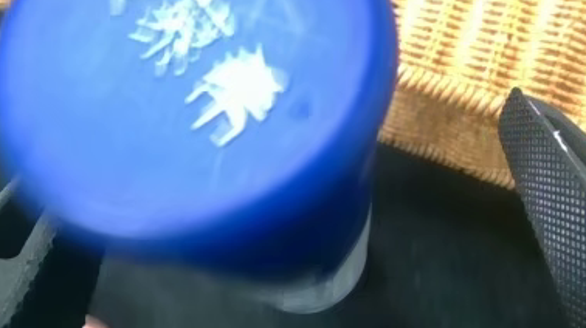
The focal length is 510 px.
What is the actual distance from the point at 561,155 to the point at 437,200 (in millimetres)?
120

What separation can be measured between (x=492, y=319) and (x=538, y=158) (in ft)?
0.377

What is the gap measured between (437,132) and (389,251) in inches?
2.13

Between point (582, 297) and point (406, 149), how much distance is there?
13.4cm

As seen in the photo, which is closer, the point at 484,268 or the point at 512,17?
the point at 484,268

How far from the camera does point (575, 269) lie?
0.315 feet

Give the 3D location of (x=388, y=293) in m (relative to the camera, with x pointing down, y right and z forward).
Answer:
(0.052, 0.039, 0.211)

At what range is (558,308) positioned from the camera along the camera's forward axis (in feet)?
0.661

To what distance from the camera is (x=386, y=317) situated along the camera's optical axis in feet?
0.683

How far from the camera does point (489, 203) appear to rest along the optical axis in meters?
0.216

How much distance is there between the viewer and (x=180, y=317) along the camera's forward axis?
0.218 meters

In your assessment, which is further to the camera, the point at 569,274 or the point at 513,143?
the point at 513,143

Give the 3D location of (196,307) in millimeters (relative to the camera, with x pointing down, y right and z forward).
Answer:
(61, -41, 218)

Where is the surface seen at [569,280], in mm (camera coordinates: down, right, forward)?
(22, 53, 98)

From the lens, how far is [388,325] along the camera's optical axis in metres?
0.207

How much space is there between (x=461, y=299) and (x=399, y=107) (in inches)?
3.20

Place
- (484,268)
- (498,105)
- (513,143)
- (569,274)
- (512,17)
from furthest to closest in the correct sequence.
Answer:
(512,17), (484,268), (498,105), (513,143), (569,274)

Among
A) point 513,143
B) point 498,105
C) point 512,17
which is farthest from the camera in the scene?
point 512,17

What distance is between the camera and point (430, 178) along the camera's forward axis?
0.728ft

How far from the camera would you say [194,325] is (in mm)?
216

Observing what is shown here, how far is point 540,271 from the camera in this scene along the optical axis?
0.206 meters
